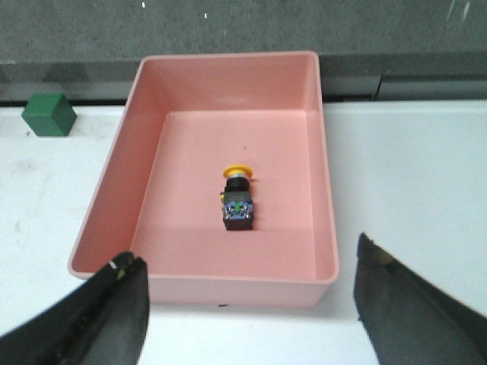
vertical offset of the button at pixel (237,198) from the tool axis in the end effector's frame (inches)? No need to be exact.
down 4 inches

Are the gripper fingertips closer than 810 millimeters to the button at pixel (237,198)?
yep

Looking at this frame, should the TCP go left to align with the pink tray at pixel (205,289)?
yep

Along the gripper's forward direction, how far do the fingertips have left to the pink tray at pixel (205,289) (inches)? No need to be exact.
8 inches

